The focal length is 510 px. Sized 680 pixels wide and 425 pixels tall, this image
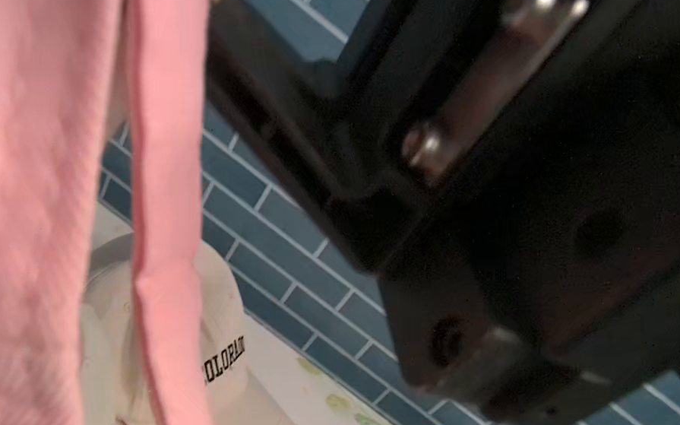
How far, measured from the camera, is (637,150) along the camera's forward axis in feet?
0.238

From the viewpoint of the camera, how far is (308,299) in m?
0.666

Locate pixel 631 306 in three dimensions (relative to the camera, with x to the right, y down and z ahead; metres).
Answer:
(0.035, 0.011, 0.068)

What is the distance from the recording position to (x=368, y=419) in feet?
2.022

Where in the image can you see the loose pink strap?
(170, 242)

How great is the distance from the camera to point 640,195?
0.231 feet

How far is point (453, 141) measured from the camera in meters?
0.081

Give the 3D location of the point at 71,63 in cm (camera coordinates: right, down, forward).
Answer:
(-2.7, -1.4, 5.2)

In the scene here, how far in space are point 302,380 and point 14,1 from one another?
1.901 feet

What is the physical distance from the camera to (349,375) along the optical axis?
0.693m

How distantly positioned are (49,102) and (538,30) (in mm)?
59

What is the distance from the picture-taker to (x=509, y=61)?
0.076 metres

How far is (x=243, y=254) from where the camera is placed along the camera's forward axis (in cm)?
65.8
